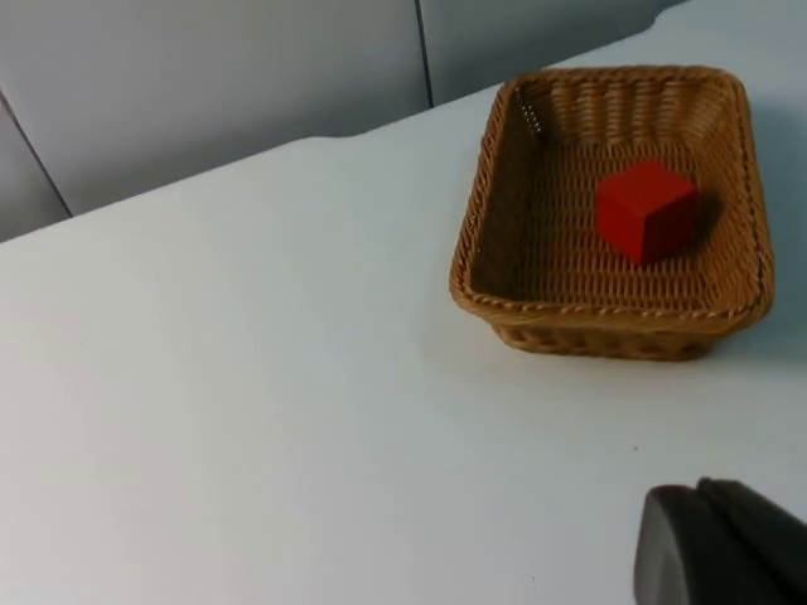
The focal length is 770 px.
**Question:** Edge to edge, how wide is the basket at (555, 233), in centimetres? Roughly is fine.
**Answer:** About 20 centimetres across.

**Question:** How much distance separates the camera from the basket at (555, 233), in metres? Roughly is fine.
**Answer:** Roughly 0.61 metres from the viewpoint.

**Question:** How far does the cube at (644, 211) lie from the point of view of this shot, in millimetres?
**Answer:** Close to 540 millimetres.

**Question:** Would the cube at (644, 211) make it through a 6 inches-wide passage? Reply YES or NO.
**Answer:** YES

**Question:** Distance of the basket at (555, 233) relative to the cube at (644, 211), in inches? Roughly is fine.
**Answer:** Roughly 4 inches in a straight line.

